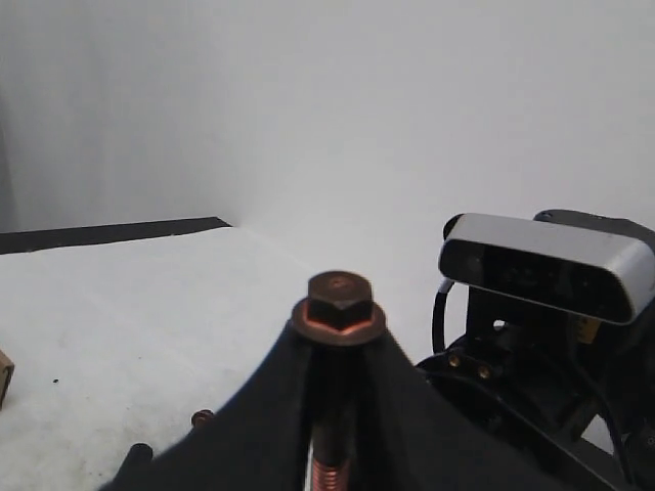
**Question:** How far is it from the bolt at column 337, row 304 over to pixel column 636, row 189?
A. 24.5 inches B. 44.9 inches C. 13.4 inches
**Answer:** A.

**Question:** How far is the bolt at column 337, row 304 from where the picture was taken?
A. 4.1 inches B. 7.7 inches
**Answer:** A.

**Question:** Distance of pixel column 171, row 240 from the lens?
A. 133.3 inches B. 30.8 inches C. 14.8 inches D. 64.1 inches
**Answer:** B.

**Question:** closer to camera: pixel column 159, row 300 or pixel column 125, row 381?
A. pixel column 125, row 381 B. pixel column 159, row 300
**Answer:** A.

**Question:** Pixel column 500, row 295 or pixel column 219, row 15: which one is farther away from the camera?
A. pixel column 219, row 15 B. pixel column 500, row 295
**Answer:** A.

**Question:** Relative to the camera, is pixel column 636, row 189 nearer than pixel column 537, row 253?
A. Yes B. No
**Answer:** B.

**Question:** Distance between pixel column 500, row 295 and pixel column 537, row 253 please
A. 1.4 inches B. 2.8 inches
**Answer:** A.

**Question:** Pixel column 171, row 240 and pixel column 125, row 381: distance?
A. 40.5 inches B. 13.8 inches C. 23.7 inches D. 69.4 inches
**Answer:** B.

